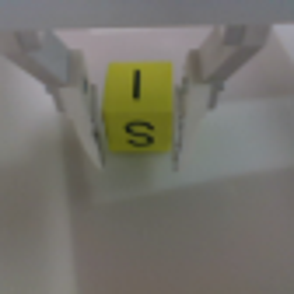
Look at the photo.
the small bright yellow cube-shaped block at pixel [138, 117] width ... 1.2 inches
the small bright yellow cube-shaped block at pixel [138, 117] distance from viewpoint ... 6.8 inches
